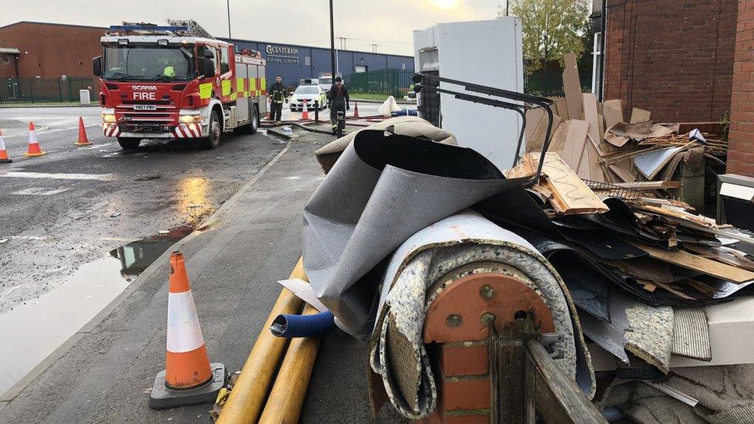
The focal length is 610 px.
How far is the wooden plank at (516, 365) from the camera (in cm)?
208.0
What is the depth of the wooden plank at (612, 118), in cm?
751.6
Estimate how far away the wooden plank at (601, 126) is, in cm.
753.1
